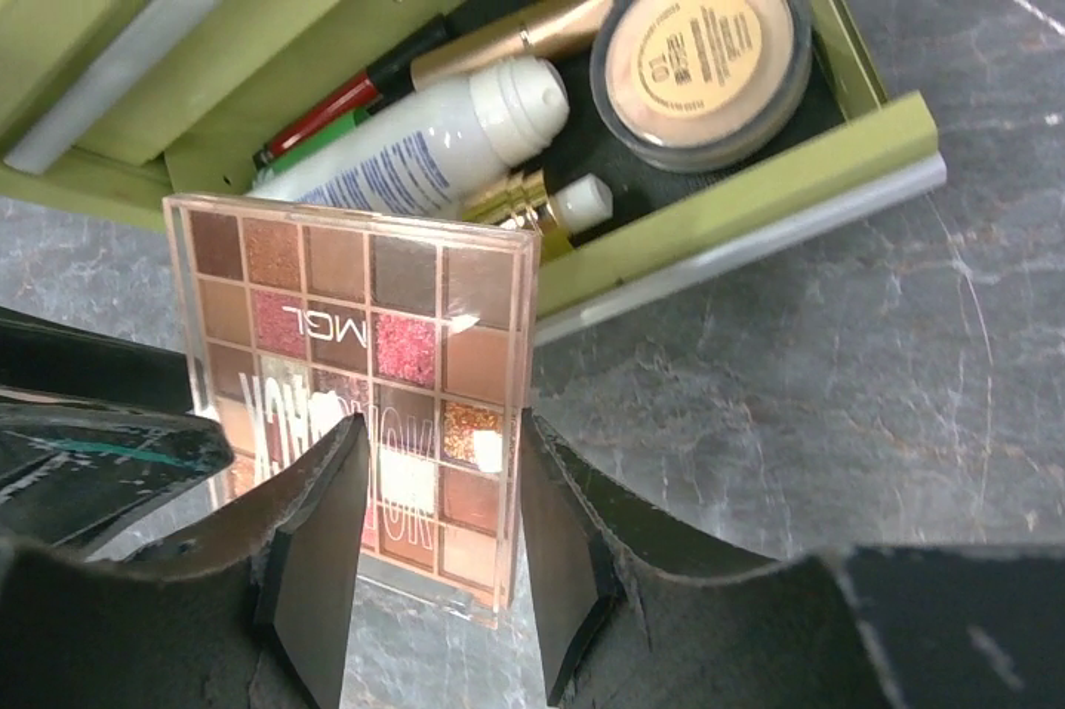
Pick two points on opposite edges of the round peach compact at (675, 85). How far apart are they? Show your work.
Physical size ≈ 6.1 cm
Endpoints: (593, 85), (805, 85)
Size in pixels = 805 - 593 = 212 px
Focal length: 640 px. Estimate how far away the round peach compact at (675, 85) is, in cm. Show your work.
Distance = focal length * physical size / size in pixels = 640 * 6.1 / 212 = 18.4 cm
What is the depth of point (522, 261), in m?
0.137
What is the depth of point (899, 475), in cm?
19.3
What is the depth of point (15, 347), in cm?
16.9
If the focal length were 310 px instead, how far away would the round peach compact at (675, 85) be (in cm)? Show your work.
Distance = focal length * physical size / size in pixels = 310 * 6.1 / 212 = 8.9 cm
